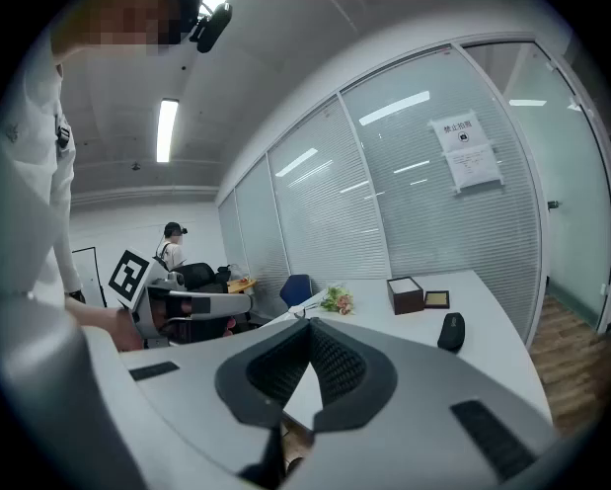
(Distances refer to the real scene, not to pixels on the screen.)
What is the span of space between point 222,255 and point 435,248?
3.502 meters

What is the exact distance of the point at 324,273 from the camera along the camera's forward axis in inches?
53.85

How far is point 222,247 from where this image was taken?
3.061 metres

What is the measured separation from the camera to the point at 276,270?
1.889 metres

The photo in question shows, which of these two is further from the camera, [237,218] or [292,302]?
[237,218]

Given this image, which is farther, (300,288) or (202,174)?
(202,174)

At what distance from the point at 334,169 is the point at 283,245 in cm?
96.4

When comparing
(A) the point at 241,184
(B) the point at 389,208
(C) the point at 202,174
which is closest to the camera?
(B) the point at 389,208

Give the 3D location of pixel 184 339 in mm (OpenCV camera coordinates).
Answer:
(-141, 108, 128)

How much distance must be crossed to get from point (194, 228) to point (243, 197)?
1443 millimetres

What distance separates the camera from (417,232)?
838mm

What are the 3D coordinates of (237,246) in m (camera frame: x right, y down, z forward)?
(-1.233, 0.026, 2.579)

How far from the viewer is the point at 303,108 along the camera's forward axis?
1.209 meters

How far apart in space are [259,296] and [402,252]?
7.215 ft

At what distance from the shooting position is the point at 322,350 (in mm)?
84

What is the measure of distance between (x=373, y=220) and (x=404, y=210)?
0.735 ft

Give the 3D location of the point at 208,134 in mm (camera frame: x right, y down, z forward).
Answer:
(-1701, -1925, 2010)

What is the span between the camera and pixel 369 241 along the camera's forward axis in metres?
1.056

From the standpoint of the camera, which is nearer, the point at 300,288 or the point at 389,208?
the point at 389,208

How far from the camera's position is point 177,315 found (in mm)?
129

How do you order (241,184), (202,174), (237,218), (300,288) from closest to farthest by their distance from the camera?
(300,288) < (241,184) < (237,218) < (202,174)

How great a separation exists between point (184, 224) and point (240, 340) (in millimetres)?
3462

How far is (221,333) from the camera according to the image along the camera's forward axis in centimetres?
16.1
